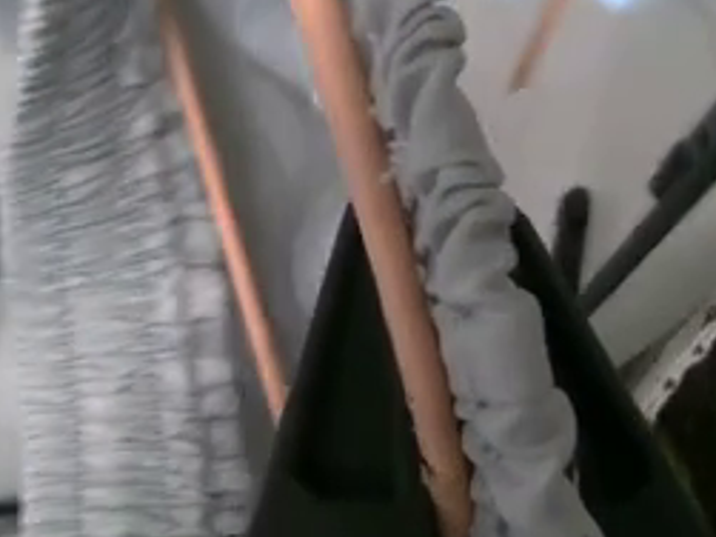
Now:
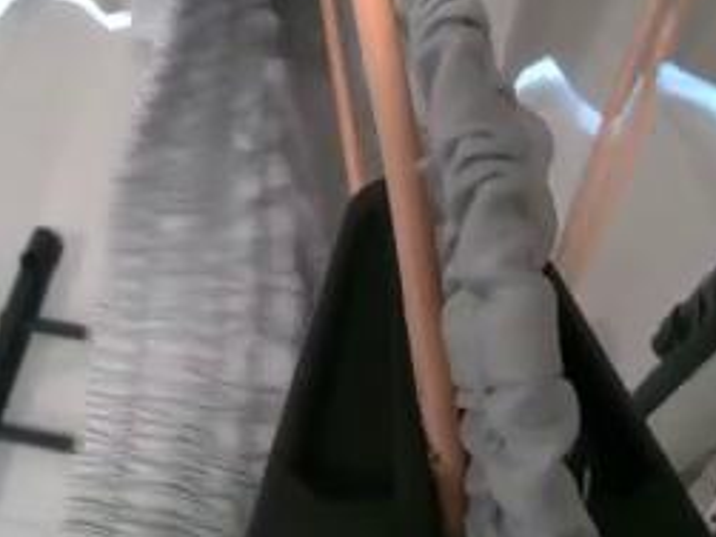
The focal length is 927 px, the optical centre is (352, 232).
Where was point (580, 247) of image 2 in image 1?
[586, 115]
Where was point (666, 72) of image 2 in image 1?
out of view
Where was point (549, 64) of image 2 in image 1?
out of view
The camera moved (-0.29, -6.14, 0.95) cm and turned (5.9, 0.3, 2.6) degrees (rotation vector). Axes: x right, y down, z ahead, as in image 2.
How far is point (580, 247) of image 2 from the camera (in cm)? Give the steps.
Match in image 1: (586, 115)
Lens distortion: small
Without the rotation = (586, 115) rotated by (-5.9, -0.3, -2.6) degrees = (576, 201)
Parallax in y = 201 − 247 = -46 px
Pixels from centre = 201 − 232 = -31 px
Depth = (focal length × move down − pixels from centre × move ahead) / parallax = (927 × (-6.14) − (-31) × 0.95) / (-46) = (-5691.78 − (-29.45)) / (-46) = -5662.33 / (-46) = 123.1 cm
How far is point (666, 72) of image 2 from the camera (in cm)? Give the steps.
Match in image 1: out of view, so can't triangulate
Estimated depth ≈ 131.8 cm
